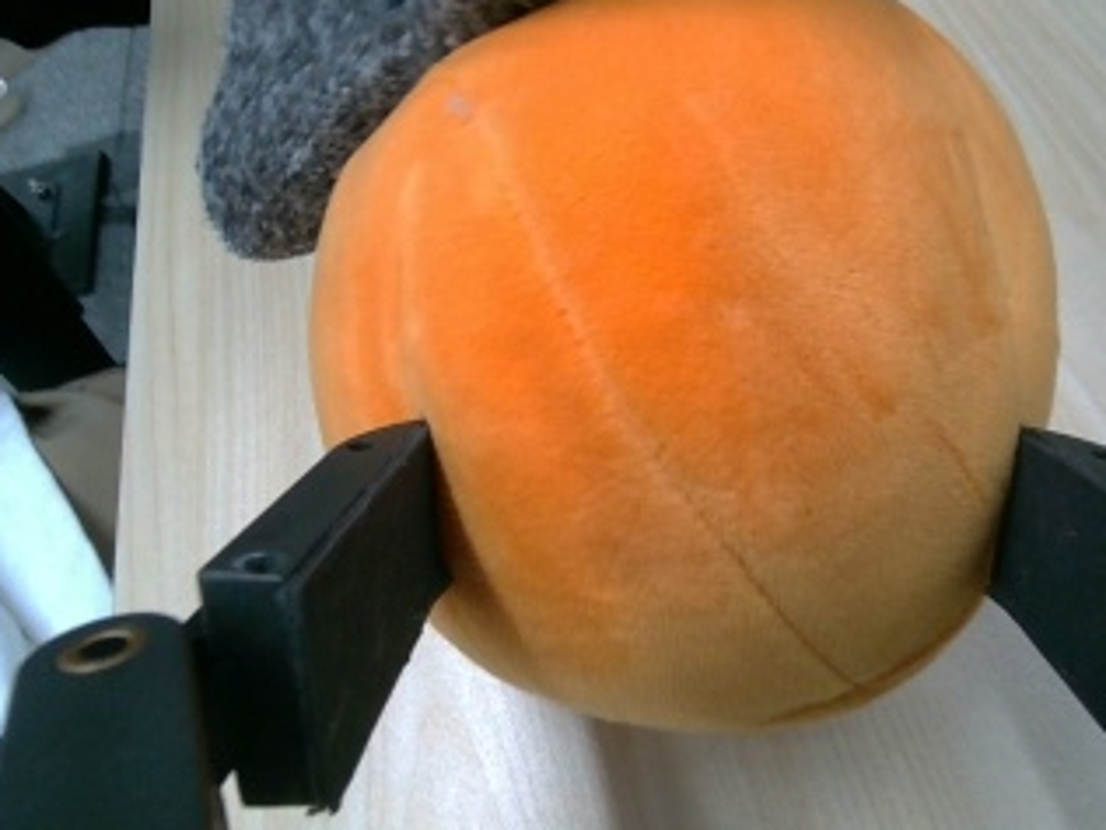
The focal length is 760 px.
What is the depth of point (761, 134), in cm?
7.7
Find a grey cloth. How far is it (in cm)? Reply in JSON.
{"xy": [330, 50], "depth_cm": 12.6}
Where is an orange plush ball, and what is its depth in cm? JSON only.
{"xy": [684, 278], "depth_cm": 7.7}
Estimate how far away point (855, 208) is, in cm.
7.8
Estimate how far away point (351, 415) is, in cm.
9.5
